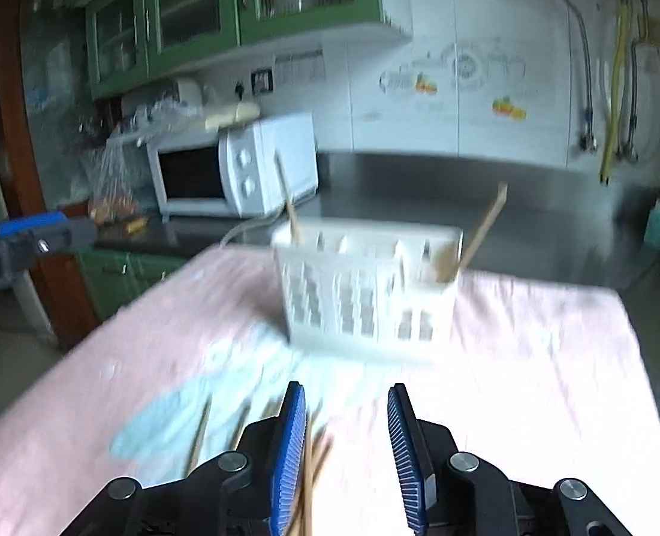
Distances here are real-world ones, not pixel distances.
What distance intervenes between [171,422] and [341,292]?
234 mm

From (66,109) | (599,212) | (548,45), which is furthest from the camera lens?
(66,109)

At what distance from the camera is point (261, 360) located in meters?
0.436

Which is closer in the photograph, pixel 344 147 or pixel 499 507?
pixel 499 507

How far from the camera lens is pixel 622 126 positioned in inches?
29.05

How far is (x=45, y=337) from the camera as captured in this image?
1.710 meters

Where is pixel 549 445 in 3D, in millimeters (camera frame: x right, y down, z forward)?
(209, 164, 275)

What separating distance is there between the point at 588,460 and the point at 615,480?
3.7 cm

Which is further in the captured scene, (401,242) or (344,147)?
(344,147)

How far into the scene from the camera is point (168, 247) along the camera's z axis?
89.8 centimetres

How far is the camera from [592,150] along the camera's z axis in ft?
2.670

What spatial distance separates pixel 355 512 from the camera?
25.1 cm

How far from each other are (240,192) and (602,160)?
3.370 ft

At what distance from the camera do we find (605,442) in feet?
0.846

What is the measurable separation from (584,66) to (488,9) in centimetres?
31.0

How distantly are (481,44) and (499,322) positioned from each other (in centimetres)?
83.7

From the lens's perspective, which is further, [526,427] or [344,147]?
[344,147]

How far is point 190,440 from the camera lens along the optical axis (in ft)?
1.075

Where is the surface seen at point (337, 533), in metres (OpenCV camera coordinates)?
(0.005, 0.206, 0.234)

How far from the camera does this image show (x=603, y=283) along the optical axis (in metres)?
0.552

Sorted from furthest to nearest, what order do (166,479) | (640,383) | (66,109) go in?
(66,109)
(640,383)
(166,479)

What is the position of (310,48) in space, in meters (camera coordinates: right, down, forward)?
(-0.066, -0.711, 1.044)
